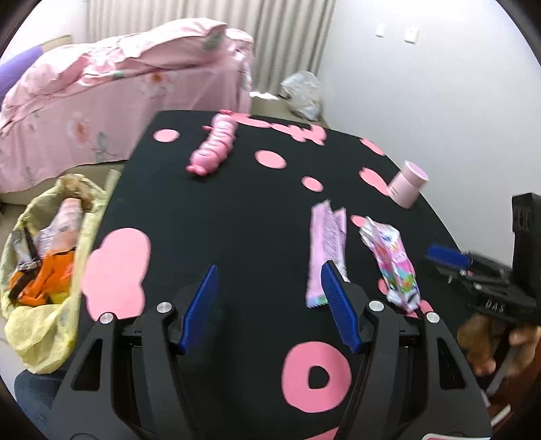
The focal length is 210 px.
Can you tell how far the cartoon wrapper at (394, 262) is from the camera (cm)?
About 19.0 centimeters from the camera.

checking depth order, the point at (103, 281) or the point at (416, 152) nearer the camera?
The point at (103, 281) sits closer.

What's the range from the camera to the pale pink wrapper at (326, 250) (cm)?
Depth: 17.1 centimeters.

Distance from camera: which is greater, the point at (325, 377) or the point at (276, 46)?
The more distant is the point at (276, 46).

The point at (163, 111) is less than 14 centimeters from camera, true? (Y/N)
N

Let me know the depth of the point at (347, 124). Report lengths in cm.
It's about 125.8 centimeters away.

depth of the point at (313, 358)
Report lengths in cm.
I'd say 12.3 centimeters.

